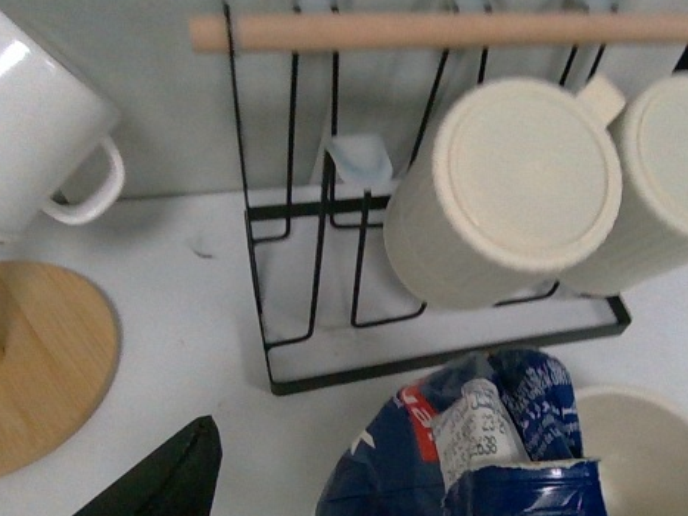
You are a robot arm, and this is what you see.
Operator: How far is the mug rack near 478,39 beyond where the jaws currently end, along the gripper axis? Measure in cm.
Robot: 18.3
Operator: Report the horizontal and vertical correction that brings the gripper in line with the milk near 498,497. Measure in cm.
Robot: 0.7 to the right, 0.6 down
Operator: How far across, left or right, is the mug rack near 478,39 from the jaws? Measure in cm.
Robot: 2.3 to the right
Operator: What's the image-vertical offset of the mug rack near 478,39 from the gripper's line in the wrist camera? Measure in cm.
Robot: 4.2 up
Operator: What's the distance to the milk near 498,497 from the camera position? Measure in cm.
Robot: 9.5
